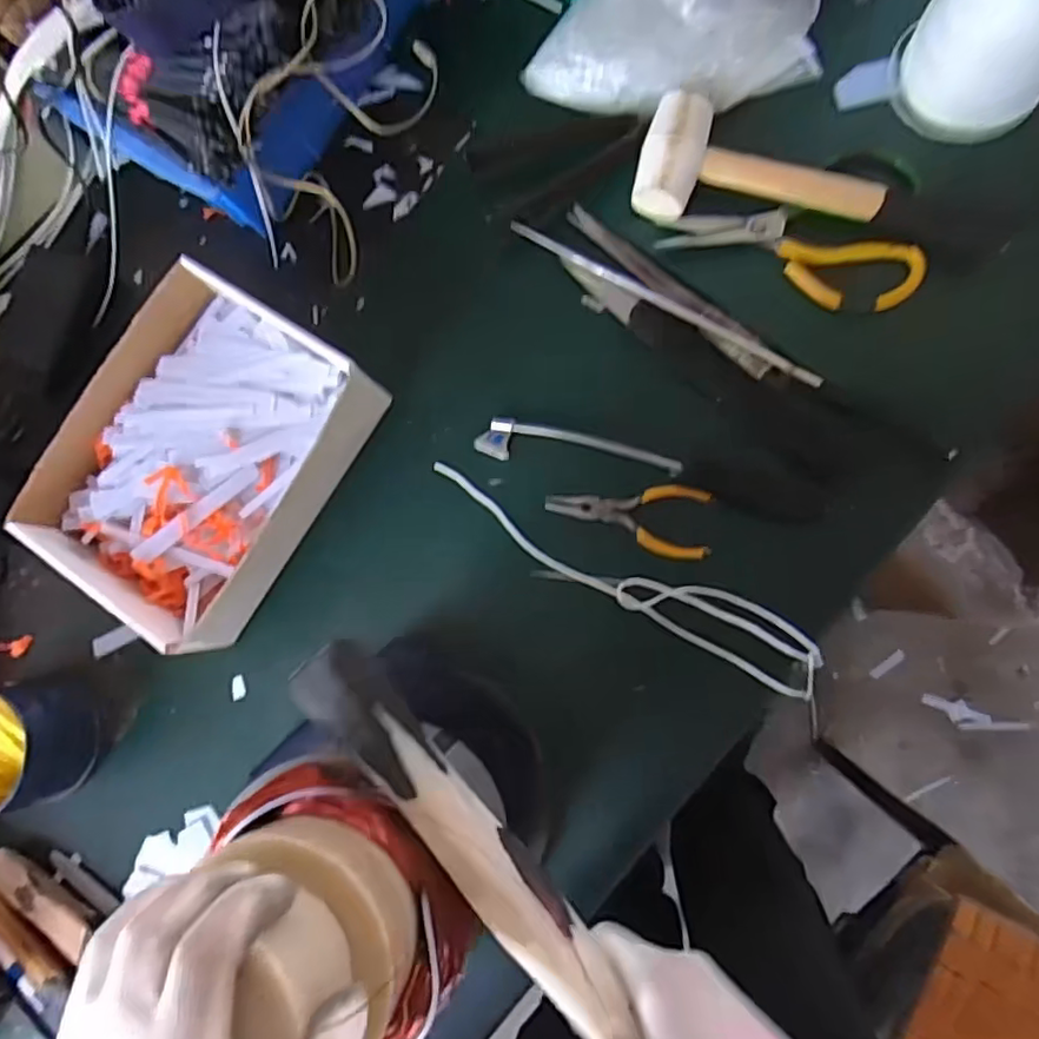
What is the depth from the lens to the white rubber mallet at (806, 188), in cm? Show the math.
Edges: (654, 114), (871, 221)
True span across the view ≈ 17.8 cm
Span in the image = √((871 - 654)² + (221 - 114)²) = 242 px
Focal length ≈ 690 px
Distance = focal length · true span / span in the image = 690 · 17.8 / 242 = 50.8 cm
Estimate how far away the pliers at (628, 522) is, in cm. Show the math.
Edges: (547, 497), (708, 503)
True span across the view ≈ 12.1 cm
Span in the image = √((708 - 547)² + (503 - 497)²) = 161 px
Distance = focal length · true span / span in the image = 690 · 12.1 / 161 = 51.9 cm
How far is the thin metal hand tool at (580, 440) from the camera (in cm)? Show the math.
Edges: (475, 443), (679, 460)
True span across the view ≈ 15.7 cm
Span in the image = √((679 - 475)² + (460 - 443)²) = 205 px
Distance = focal length · true span / span in the image = 690 · 15.7 / 205 = 52.8 cm
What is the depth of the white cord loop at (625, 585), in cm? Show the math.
Edges: (432, 466), (816, 671)
True span across the view ≈ 32.5 cm
Span in the image = √((816 - 432)² + (671 - 466)²) = 435 px
Distance = focal length · true span / span in the image = 690 · 32.5 / 435 = 51.6 cm
